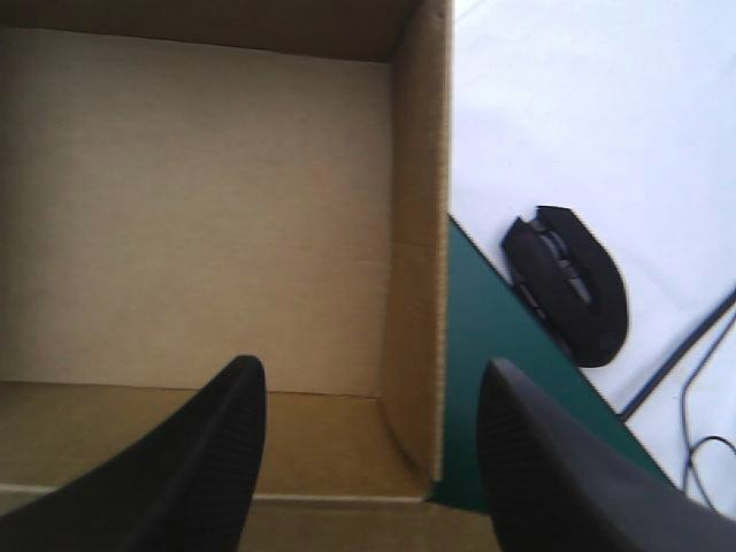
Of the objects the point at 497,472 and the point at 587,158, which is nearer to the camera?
the point at 497,472

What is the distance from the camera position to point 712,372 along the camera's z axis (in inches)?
14.42

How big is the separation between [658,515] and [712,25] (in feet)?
1.35

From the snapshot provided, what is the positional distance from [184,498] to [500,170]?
1.043ft

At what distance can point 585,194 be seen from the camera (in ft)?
1.20

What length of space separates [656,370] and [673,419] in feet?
0.10

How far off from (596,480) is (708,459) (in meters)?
0.36

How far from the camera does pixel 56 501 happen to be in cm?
6.8

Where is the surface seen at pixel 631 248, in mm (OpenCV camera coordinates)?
(170, 0, 367)

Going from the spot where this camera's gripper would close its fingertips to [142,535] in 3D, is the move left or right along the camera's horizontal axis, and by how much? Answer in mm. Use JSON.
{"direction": "left", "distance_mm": 25}

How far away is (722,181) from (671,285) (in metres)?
0.08

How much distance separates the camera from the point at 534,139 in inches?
14.29

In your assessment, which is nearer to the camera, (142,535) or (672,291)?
(142,535)

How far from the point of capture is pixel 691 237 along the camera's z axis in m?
0.37

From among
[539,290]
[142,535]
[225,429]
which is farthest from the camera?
[539,290]

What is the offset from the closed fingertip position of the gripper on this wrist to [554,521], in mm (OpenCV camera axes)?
(25, 6, -43)

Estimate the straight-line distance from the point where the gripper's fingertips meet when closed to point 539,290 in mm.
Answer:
234

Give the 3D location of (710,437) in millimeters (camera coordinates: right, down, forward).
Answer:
(218, 120, 364)

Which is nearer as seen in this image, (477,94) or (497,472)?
(497,472)

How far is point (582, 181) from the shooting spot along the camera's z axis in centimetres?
36.5

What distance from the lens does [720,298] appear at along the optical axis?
37.2 centimetres

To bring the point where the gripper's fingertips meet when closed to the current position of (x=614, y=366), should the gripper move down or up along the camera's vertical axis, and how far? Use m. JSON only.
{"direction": "down", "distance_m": 0.042}

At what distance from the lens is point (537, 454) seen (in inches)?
3.44

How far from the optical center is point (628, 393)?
0.36m

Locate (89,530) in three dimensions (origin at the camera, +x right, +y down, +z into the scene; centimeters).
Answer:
(-2.9, 3.0, 6.1)

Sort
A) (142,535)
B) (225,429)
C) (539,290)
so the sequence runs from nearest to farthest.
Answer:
(142,535)
(225,429)
(539,290)
